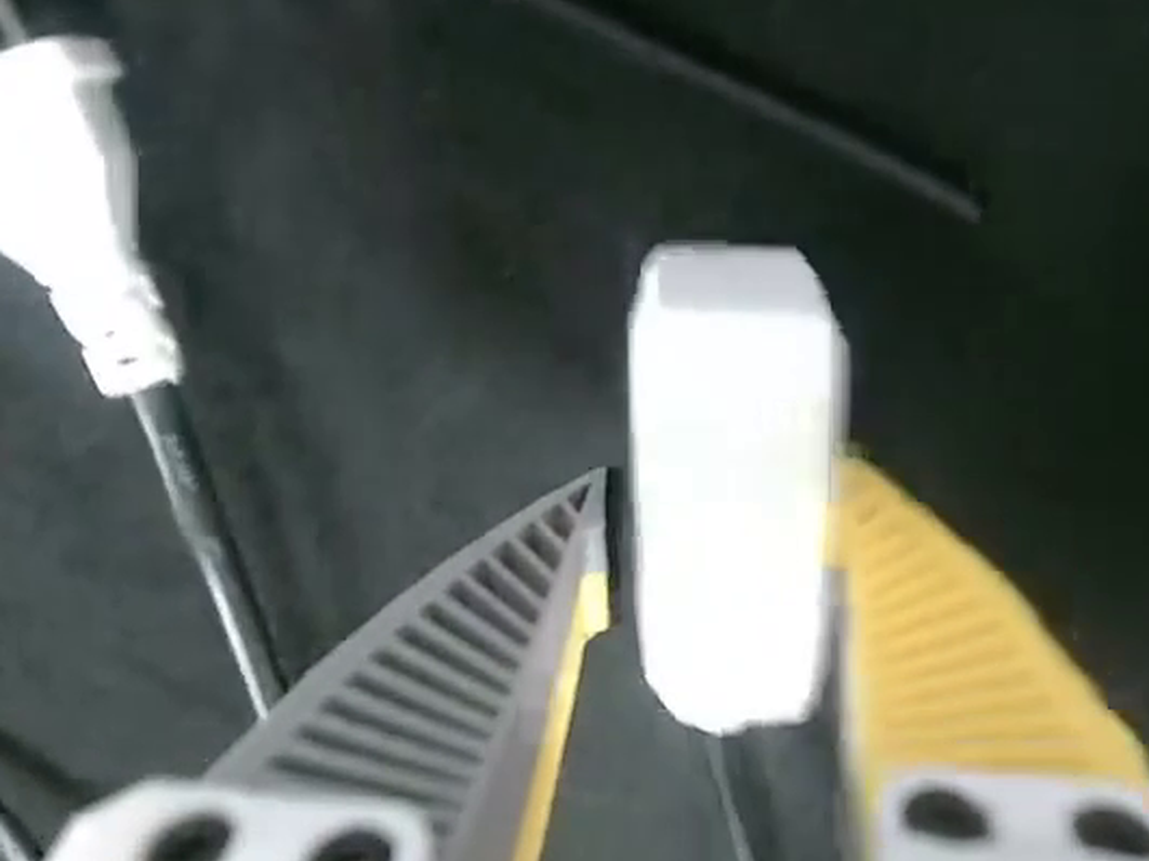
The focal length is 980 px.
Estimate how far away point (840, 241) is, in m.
0.12
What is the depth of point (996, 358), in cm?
13.0
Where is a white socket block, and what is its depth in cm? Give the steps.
Position in the image: (738, 351)
Opposite edges: (635, 488), (831, 488)
Apparent size = 831 - 635 = 196 px
True size ~ 2.3 cm
Depth = focal length * true size / apparent size = 980 * 2.3 / 196 = 11.5 cm
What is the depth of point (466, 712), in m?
0.09
